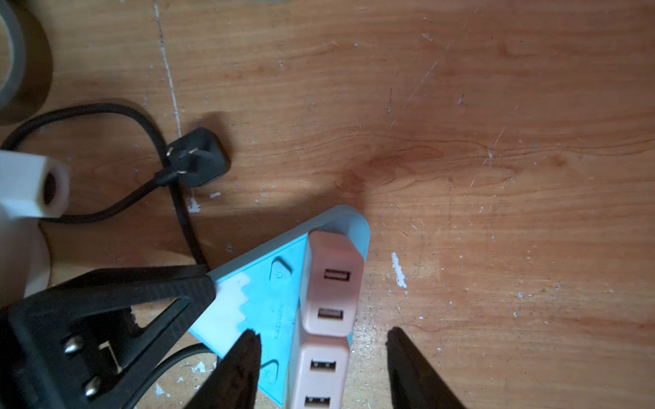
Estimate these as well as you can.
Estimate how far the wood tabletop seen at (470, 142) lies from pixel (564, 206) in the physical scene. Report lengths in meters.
0.080 metres
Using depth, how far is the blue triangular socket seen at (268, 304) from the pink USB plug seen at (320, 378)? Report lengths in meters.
0.055 metres
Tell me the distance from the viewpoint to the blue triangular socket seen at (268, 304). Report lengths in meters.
0.158 metres
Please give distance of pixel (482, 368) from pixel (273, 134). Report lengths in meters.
0.237 metres
